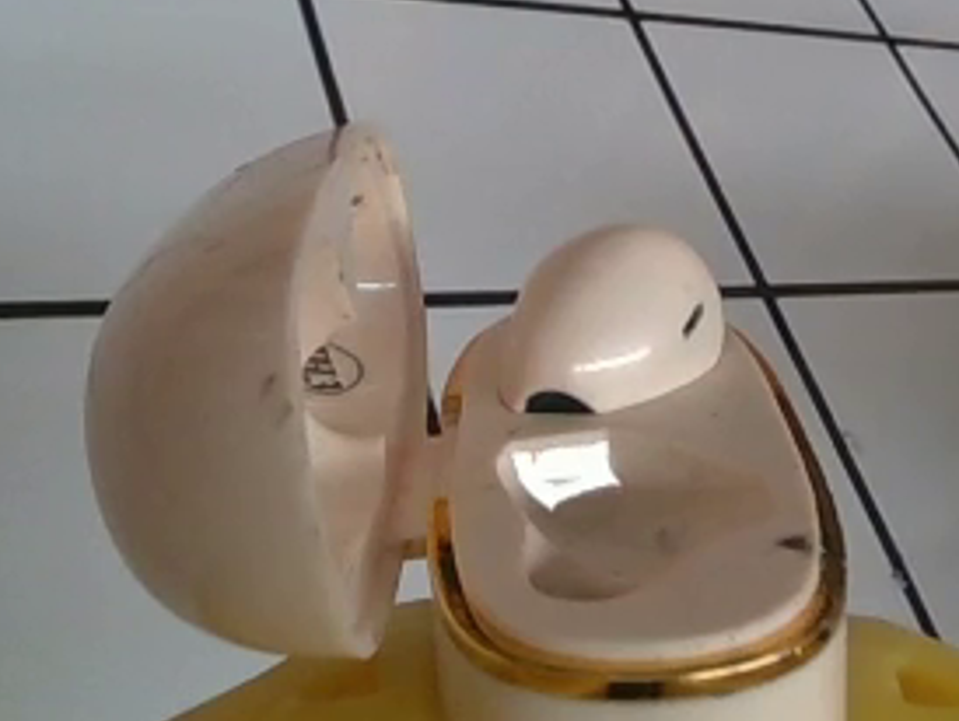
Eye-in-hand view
The vector from the earbud located at (621, 313) to the cream case located at (621, 512) has a length of 14 mm.
A gripper closing on the earbud located at (621, 313) needs an opening of about 14 mm.
